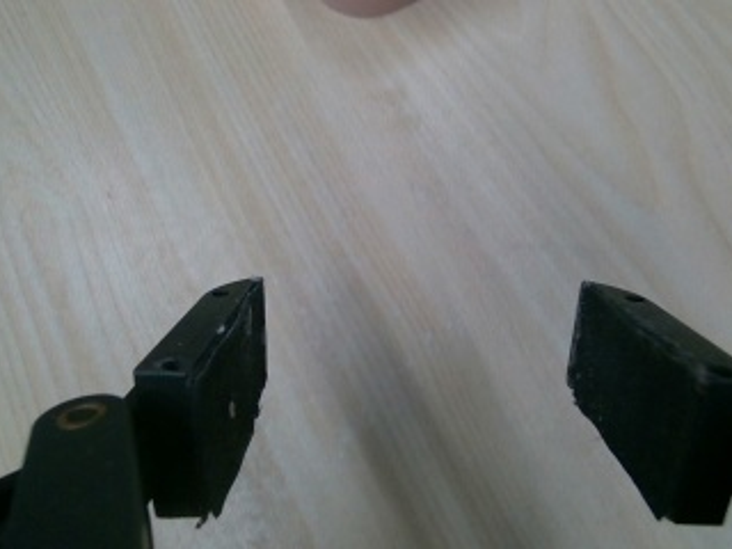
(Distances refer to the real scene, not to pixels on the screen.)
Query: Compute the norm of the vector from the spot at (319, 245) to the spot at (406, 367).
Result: 0.044 m
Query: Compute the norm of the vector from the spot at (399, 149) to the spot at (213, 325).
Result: 0.096 m
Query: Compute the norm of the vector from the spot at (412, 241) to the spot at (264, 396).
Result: 0.062 m
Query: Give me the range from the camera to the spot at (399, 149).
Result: 0.154 m
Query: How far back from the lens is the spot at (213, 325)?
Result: 0.078 m
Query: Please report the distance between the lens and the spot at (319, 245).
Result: 0.149 m
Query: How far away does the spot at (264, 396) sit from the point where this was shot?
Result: 0.141 m
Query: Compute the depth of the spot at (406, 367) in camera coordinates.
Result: 0.143 m
